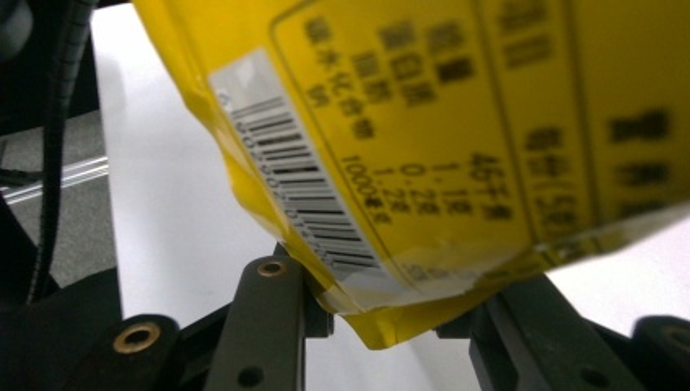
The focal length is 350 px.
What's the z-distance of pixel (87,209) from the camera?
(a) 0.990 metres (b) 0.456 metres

a

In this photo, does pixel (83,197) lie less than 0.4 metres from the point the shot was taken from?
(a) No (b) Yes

a

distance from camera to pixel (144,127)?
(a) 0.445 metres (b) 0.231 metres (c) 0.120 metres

b

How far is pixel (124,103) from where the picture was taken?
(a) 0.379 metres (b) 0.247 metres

b

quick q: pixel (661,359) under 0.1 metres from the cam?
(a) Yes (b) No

a

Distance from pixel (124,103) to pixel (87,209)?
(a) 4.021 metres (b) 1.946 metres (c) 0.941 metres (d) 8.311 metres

c

